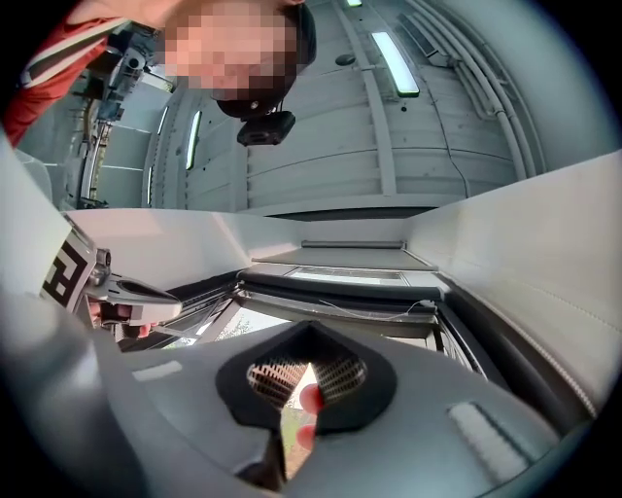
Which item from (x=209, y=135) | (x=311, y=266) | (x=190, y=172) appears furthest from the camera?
(x=190, y=172)

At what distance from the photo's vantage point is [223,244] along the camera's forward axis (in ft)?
1.704

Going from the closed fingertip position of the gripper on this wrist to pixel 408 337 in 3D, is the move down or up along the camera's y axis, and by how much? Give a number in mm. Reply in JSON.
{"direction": "down", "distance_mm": 183}

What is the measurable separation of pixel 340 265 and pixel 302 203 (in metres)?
0.922

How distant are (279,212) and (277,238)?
62.9 cm

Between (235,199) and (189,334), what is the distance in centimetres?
172.5

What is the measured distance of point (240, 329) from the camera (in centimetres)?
44.7

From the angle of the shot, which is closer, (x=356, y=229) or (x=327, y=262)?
(x=327, y=262)

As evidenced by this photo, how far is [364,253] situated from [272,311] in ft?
1.978

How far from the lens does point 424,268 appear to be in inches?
15.95

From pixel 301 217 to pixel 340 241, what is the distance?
1.580ft

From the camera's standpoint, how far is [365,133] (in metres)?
1.205

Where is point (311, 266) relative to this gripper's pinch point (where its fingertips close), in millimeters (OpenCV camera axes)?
(13, 8, 429)

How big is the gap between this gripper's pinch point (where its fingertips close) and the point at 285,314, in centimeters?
39.3

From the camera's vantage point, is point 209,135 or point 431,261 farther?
point 209,135

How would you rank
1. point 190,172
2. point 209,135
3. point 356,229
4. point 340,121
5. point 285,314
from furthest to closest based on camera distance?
point 190,172
point 209,135
point 340,121
point 356,229
point 285,314

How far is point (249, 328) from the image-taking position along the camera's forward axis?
448 mm

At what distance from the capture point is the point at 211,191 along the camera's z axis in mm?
2092

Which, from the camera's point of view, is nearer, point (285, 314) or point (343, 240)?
point (285, 314)

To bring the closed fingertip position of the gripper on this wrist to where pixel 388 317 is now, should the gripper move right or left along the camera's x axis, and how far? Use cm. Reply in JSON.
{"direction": "right", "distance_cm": 20.8}

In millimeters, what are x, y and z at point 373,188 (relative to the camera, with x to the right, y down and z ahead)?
(598, -572, 1264)

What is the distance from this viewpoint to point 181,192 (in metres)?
2.434

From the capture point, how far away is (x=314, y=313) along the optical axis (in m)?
0.411

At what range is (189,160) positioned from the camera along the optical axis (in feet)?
5.919

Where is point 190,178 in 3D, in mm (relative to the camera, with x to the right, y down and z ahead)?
(-2456, -1455, 2372)

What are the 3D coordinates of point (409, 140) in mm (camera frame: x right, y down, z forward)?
(953, -1039, 1063)

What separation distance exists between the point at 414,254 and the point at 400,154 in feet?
3.455
